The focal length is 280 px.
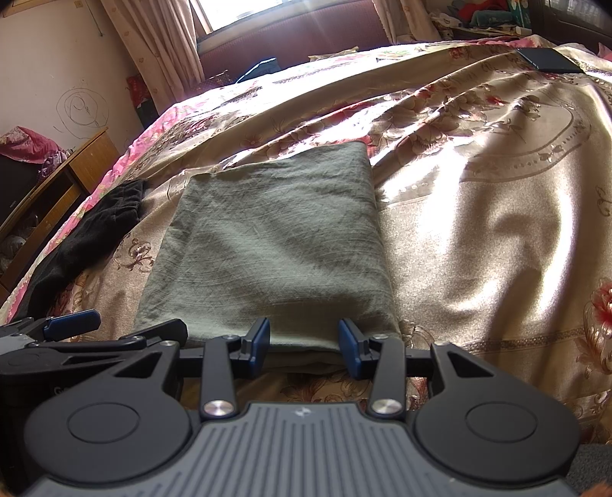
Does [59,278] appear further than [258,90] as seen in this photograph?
No

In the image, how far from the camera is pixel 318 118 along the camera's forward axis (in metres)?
0.44

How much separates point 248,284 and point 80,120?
2253 millimetres

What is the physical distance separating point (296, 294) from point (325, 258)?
31 millimetres

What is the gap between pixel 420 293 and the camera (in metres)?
0.17

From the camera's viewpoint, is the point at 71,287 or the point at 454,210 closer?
the point at 454,210

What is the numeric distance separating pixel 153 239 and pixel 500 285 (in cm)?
37.7

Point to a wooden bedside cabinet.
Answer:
(57, 191)

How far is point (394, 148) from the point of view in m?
0.28

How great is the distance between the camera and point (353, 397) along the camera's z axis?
140 mm

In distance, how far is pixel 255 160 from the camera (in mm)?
383

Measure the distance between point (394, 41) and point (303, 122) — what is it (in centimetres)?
160.8

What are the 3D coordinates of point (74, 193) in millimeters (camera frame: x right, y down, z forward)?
(-1116, -297, 1034)

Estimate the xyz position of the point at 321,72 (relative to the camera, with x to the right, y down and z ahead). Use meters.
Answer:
(0.052, -0.515, 0.689)

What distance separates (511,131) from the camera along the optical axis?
0.764 feet

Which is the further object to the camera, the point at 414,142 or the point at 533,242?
the point at 414,142

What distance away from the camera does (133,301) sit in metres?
0.27

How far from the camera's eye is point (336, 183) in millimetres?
231
